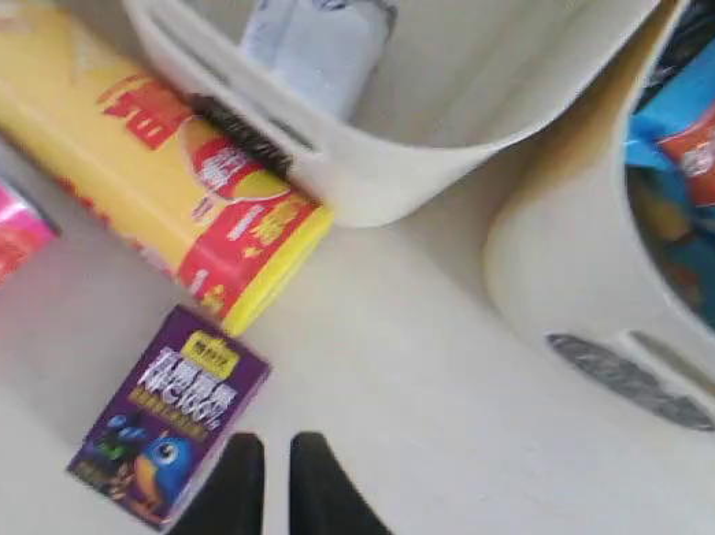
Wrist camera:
From the tips of the fingers, how far is it to the yellow tube? Roughly is fine. Tell me briefly.
My estimate: 19 cm.

From the tips of the fingers, how far is it to the carton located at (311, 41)? Roughly is fine. Tell me briefly.
My estimate: 17 cm.

From the tips of the fingers, how far is it to the circle bin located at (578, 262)? Roughly is fine. Tell me briefly.
My estimate: 14 cm.

From the tips of the fingers, how far is it to the blue bag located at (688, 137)? Roughly is fine. Tell me briefly.
My estimate: 21 cm.

